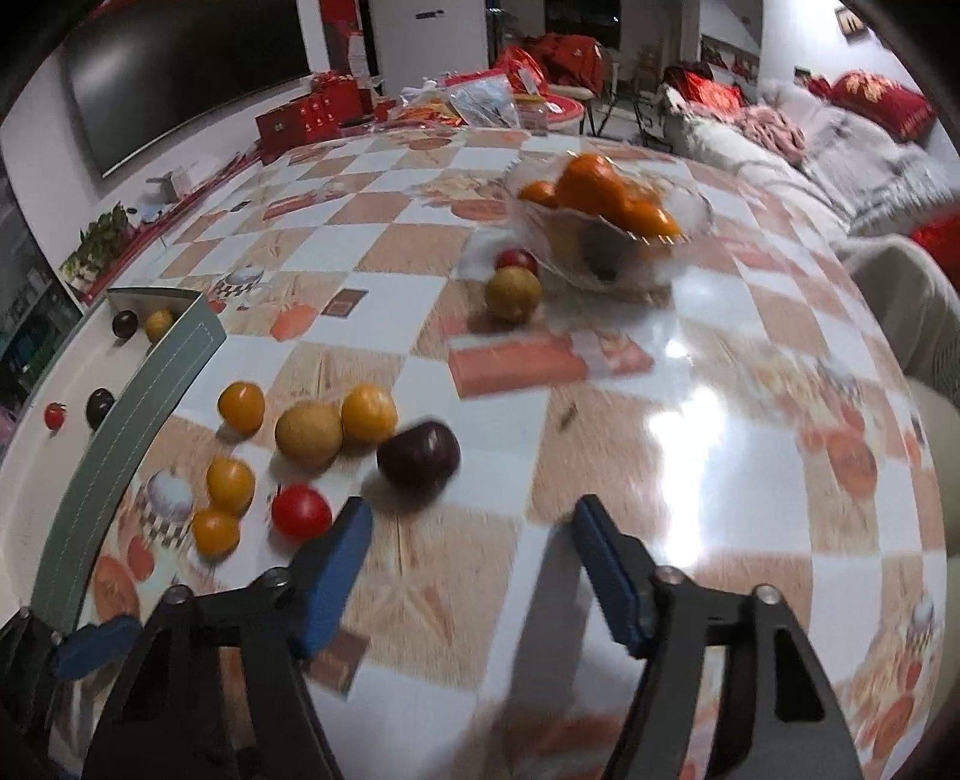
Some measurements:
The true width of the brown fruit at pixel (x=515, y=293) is 1.0 inches.
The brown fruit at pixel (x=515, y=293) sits 6.4 inches from the camera.
